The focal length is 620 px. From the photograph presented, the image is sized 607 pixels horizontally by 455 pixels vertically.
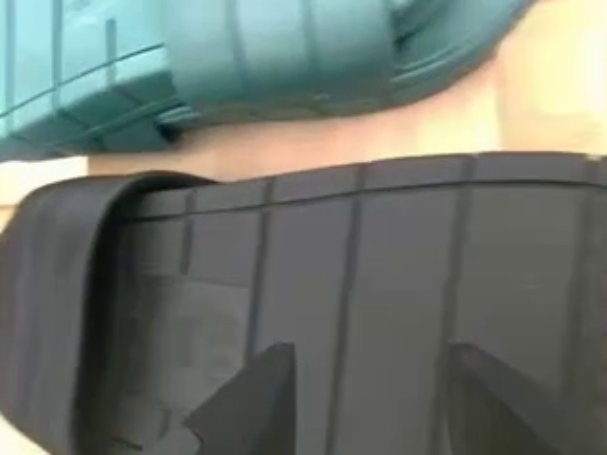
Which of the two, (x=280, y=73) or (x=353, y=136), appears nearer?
(x=280, y=73)

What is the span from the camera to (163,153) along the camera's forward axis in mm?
287

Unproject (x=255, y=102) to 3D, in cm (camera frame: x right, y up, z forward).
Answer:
(-1.7, 4.4, 22.1)

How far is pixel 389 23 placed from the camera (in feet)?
0.643

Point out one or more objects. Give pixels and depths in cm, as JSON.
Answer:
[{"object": "black slipper", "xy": [382, 308], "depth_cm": 16.0}]

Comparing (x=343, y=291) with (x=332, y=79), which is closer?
(x=343, y=291)

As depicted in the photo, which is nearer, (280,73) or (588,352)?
(588,352)

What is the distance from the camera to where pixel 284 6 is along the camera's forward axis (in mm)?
196

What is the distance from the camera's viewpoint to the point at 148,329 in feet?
0.659

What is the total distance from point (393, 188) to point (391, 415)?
5.8 cm

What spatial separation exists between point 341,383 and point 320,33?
107 millimetres

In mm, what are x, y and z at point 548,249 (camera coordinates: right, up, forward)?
(57, -5, 144)

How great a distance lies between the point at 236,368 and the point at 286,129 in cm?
11.4

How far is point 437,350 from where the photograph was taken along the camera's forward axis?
0.151m

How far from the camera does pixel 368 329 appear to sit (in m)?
0.161

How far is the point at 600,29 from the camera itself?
34.4 cm

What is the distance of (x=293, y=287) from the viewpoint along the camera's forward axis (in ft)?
0.571
